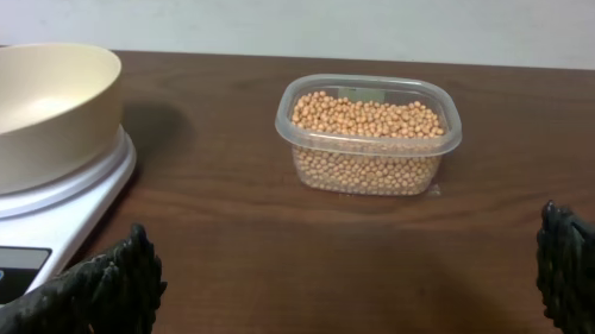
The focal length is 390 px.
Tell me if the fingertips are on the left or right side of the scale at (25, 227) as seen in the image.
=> right
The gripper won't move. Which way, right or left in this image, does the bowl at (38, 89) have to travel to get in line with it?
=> right
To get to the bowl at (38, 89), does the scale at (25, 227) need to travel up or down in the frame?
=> up
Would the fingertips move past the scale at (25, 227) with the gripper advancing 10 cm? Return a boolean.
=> false
